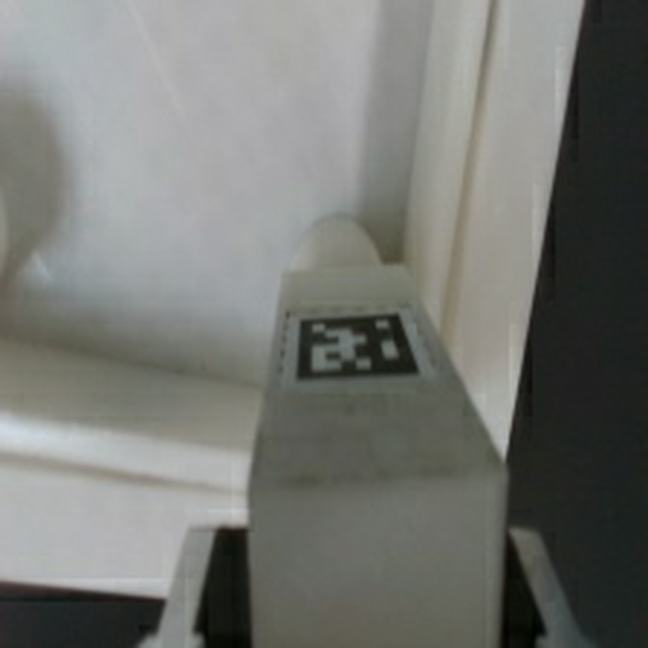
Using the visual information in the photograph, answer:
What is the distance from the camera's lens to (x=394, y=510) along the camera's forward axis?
61 millimetres

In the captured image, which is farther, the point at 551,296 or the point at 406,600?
the point at 551,296

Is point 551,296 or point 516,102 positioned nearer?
point 516,102

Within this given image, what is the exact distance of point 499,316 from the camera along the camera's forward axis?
0.406 feet

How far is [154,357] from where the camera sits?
144mm

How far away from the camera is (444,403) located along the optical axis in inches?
2.86

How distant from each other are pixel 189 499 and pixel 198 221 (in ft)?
0.152

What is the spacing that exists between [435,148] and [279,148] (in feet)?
0.149

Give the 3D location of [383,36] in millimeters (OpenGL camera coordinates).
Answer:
(16, 45, -131)

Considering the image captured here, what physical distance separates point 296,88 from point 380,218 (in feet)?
0.110

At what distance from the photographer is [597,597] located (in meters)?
0.181

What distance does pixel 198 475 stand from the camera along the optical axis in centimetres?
13.1

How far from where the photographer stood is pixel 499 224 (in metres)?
0.119

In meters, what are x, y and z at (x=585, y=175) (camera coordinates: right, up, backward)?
(0.081, 0.026, -0.145)

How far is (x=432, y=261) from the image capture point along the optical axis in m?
0.119

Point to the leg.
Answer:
(363, 435)

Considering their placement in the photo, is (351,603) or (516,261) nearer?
(351,603)

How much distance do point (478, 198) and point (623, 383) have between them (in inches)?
3.38
